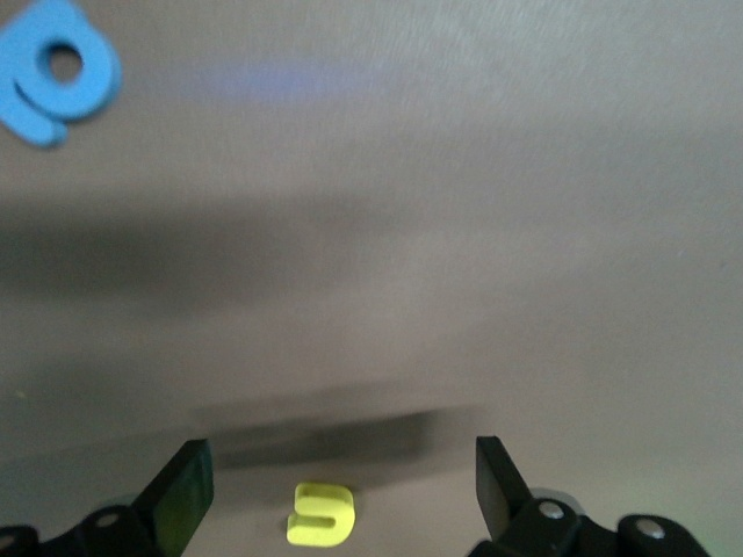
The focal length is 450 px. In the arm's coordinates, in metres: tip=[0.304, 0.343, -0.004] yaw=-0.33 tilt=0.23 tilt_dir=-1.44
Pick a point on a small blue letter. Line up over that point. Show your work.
Small blue letter: at (37, 103)
Going straight down, the gripper lands at: (344, 441)
Gap right in the picture ≈ -0.073 m
Gap up in the picture ≈ 0.115 m
Picture right, in the arm's axes = (cos(yaw), sin(yaw)) = (cos(-0.33), sin(-0.33)) = (0.946, -0.324)
Picture up, in the arm's axes = (-sin(yaw), cos(yaw)) = (0.324, 0.946)
Move = gap right × picture right + gap up × picture up = -0.073 × (0.946, -0.324) + 0.115 × (0.324, 0.946) = (-0.032, 0.132) m
Target = tip + move = (0.304, 0.343) + (-0.032, 0.132) = (0.272, 0.475) m
Distance to move = √((-0.032)² + 0.132²) = 0.136 m
Lined up to begin with (within 0.02 m)? 0.136 ≥ 0.02, so no
